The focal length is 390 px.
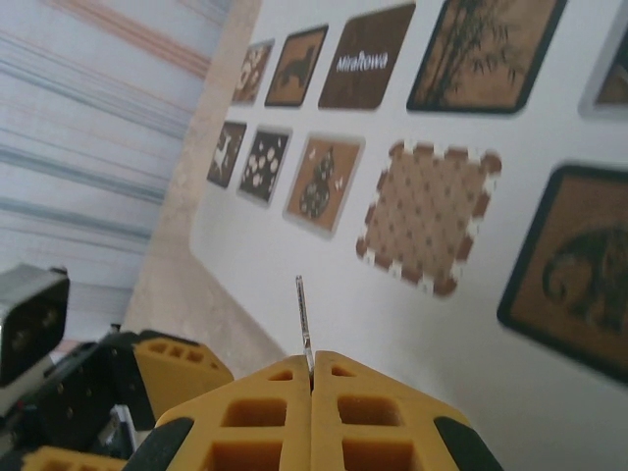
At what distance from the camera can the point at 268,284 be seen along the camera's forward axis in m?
0.166

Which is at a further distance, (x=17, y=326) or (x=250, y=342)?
(x=250, y=342)

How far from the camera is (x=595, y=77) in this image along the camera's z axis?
0.271ft

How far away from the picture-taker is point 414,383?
0.332ft

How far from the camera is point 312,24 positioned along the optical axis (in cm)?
18.3

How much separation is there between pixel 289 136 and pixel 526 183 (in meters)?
0.112

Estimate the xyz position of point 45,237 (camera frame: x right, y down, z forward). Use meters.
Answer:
(-0.412, 0.007, 0.593)

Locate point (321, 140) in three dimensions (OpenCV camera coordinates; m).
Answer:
(0.004, -0.038, 0.158)

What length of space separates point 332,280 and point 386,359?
35mm

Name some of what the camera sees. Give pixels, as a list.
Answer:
- key (302,312)

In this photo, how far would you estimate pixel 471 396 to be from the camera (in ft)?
0.292

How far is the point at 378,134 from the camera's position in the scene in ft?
0.433

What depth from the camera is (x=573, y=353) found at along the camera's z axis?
7.5 cm

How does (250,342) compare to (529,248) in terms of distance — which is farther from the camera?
(250,342)

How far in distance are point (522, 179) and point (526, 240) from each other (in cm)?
1.5

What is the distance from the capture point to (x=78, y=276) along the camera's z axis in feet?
2.091

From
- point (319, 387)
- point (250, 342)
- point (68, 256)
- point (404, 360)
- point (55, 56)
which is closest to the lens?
point (319, 387)

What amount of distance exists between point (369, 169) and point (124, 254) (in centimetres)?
63.4
